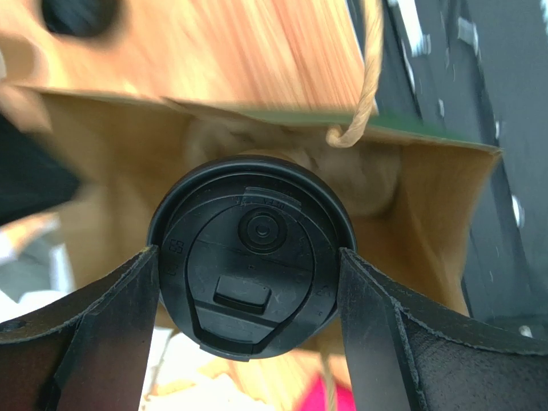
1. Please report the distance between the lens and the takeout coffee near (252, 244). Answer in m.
0.140 m
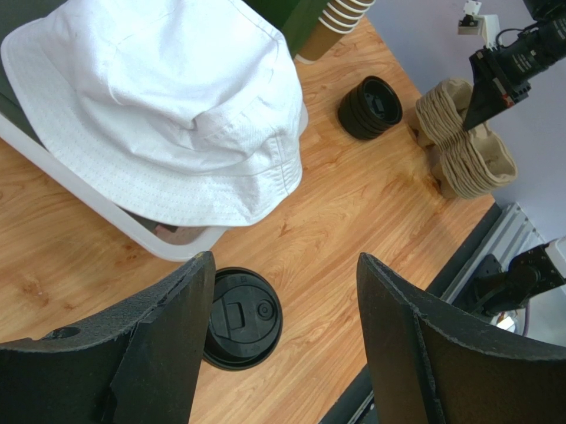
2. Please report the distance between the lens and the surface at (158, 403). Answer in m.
0.085 m
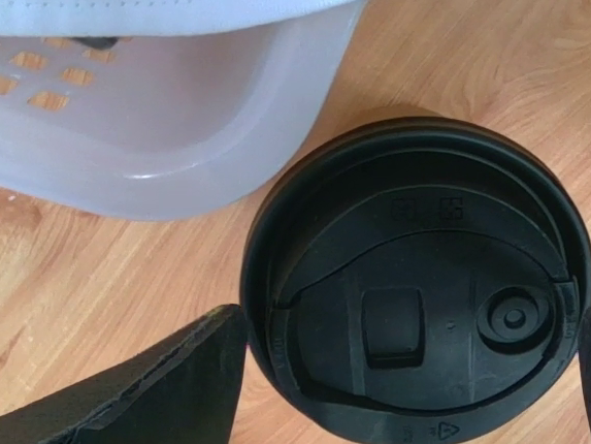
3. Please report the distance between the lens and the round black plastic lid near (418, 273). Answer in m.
0.147 m
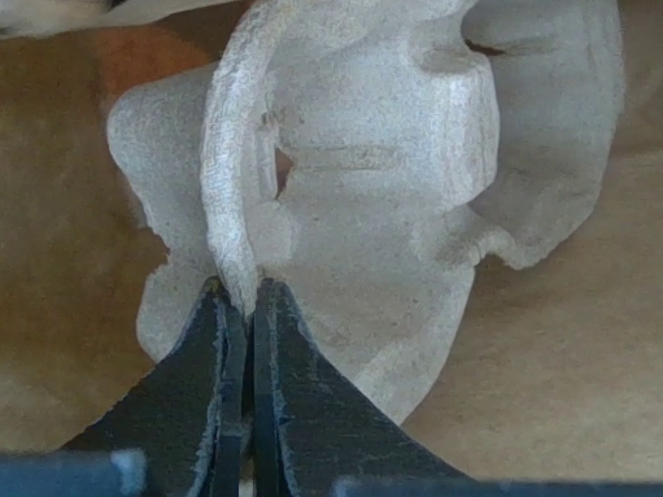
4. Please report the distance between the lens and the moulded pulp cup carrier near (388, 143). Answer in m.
0.179 m
